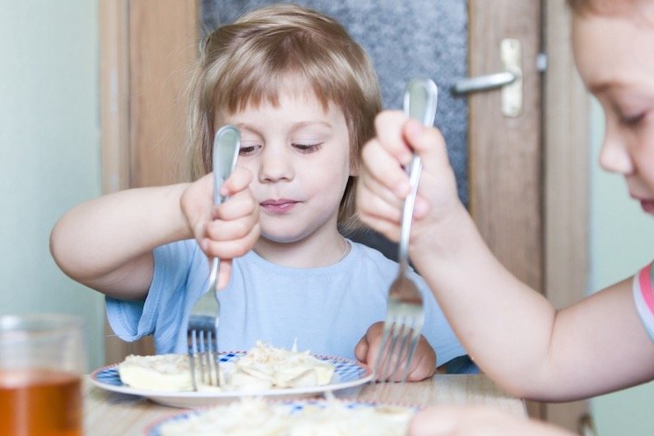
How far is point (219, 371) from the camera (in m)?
0.874
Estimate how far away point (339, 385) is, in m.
0.853
